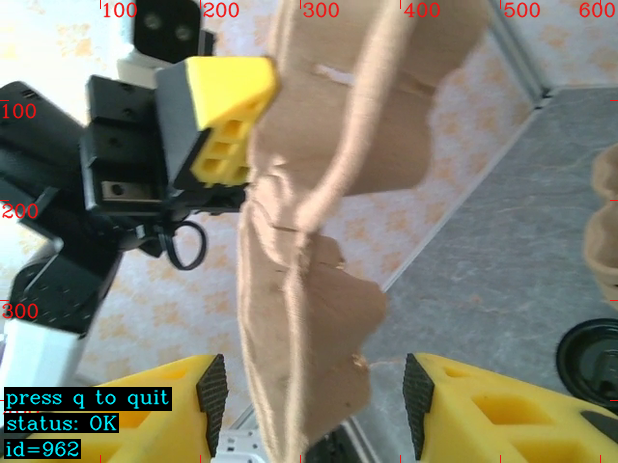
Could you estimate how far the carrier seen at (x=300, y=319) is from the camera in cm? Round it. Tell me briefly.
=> Estimated at 12cm.
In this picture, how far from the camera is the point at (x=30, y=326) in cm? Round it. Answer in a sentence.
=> The point at (x=30, y=326) sits about 28cm away.
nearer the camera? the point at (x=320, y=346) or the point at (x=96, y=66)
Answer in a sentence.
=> It looks like the point at (x=320, y=346) is nearer.
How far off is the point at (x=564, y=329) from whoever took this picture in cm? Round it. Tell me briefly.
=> About 46cm from the camera.
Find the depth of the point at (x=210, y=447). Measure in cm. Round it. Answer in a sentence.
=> That's 8cm.
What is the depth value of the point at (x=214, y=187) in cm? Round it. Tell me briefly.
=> Looks like 19cm.
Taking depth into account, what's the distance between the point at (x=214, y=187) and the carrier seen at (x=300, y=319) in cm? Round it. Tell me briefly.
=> Roughly 10cm in a straight line.
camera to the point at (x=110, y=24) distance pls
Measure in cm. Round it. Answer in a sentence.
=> Its depth is about 55cm.
